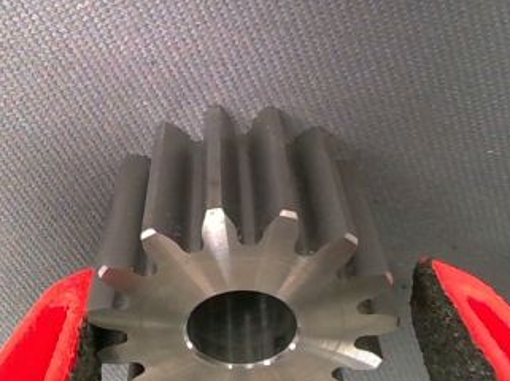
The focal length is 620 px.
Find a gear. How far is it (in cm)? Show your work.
Pixel: (243, 273)
Edge pixels: (90, 315), (370, 221)
Span in pixels = sqrt((370 - 90)^2 + (315 - 221)^2) = 295 px
Physical span ≈ 4.0 cm
Depth = focal length * physical span / span in pixels = 620 * 4.0 / 295 = 8.4 cm
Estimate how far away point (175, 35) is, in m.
0.09
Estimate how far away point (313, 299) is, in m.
0.08
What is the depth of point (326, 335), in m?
0.08
